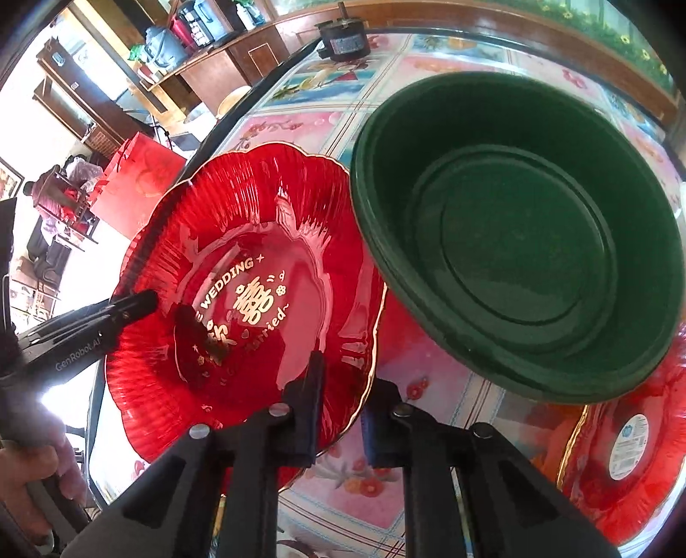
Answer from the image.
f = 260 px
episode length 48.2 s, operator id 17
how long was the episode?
The episode was 48.2 s long.
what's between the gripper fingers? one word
Plate
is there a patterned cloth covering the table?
Yes, there is
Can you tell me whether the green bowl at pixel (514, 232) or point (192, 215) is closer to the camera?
I'd say the green bowl at pixel (514, 232).
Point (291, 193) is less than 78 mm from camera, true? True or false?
false
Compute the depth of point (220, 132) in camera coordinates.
266 mm or so.
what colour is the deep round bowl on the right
Dark green
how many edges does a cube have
12 edges
